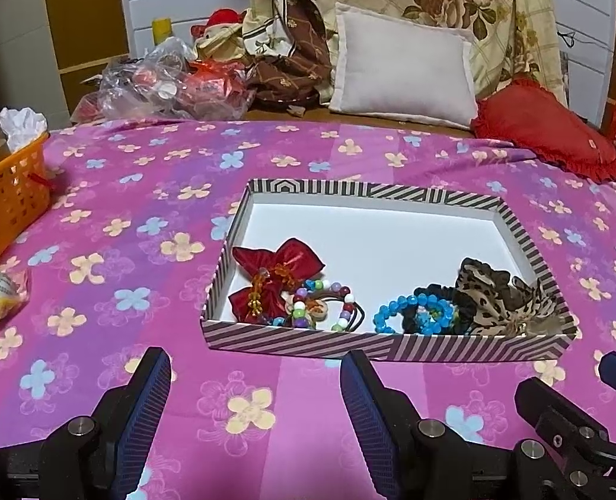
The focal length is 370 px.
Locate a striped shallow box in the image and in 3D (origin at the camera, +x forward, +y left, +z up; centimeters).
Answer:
(377, 191), at (43.9, -8.6, 7.1)

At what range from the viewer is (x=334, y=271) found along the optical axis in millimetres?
364

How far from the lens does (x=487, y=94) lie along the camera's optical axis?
0.938 meters

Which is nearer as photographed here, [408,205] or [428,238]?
[428,238]

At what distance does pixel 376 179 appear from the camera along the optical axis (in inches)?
19.81

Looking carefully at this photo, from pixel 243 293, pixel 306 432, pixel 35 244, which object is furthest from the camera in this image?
pixel 35 244

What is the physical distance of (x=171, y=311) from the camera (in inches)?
12.47

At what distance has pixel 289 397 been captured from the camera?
0.254m

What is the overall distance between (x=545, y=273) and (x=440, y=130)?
0.629 metres

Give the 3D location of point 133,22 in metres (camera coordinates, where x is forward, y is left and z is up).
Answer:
(0.982, 0.565, 0.806)

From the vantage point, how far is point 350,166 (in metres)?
0.553

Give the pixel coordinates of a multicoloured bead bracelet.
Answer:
[318,307]

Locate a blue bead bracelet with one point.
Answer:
(413, 313)

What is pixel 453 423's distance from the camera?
236mm

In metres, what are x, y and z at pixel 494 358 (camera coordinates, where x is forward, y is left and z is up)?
(0.273, -0.162, -0.088)

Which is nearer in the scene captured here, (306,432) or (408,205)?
(306,432)

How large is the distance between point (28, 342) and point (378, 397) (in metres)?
0.341

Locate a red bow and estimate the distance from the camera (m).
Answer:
(277, 268), 0.317 m

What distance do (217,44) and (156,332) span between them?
0.923m

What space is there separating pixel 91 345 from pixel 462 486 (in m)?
0.316

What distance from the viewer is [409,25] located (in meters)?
0.904
